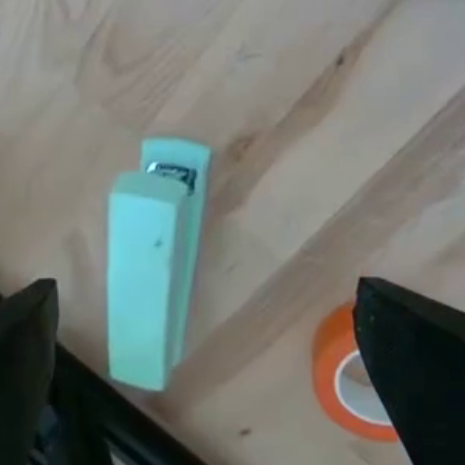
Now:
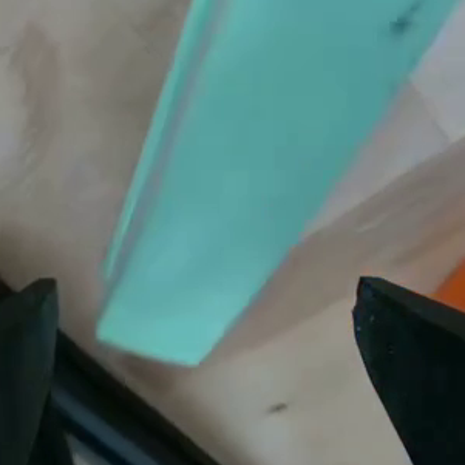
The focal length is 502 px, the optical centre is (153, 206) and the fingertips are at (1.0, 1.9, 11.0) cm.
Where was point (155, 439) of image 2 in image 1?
[169, 452]
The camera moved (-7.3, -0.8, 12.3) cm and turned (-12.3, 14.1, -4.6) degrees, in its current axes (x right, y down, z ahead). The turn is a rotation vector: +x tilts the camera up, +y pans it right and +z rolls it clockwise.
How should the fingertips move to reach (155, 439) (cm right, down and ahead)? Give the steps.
Match in image 1: (169, 452)
Lens distortion: small
Without the rotation = (169, 452) rotated by (12.3, -14.1, 4.6) degrees = (32, 329)
Disparity in x = 32 − 155 = -123 px
Pixels from centre = 32 − 153 = -121 px
Depth = (focal length × move right − pixels from centre × move ahead) / disparity = (502 × (-7.3) − (-121) × 12.3) / (-123) = (-3664.6 − (-1488.3)) / (-123) = -2176.3 / (-123) = 17.7 cm
Right of the camera = (x − centre x) × depth / focal length = (155 − 153) × 17.7 / 502 = 0.1 cm
Down from the camera = (y − centre y) × depth / focal length = (439 − 206) × 17.7 / 502 = 8.2 cm
Offset = (right, down, depth) − fingertips = (0.1, 8.2, 17.7) − (1.0, 1.9, 11.0) = (-0.9, 6.3, 6.7) cm
Between the fingers? no
